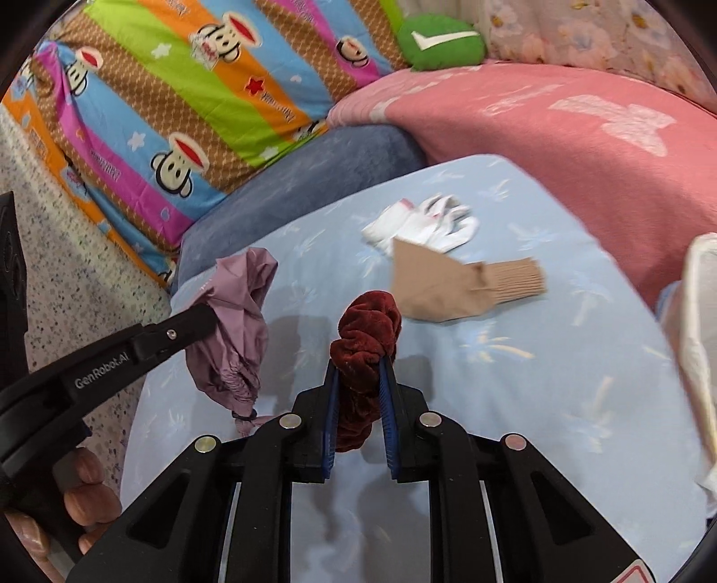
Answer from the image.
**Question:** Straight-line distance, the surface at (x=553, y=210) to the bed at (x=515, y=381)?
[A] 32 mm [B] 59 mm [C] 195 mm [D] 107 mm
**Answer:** [C]

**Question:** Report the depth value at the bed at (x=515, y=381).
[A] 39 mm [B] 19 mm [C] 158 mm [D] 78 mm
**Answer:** [C]

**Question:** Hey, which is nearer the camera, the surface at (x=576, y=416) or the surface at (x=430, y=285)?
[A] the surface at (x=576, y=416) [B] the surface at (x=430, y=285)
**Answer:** [A]

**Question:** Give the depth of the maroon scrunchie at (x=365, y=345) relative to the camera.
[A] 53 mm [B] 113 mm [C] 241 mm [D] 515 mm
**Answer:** [B]

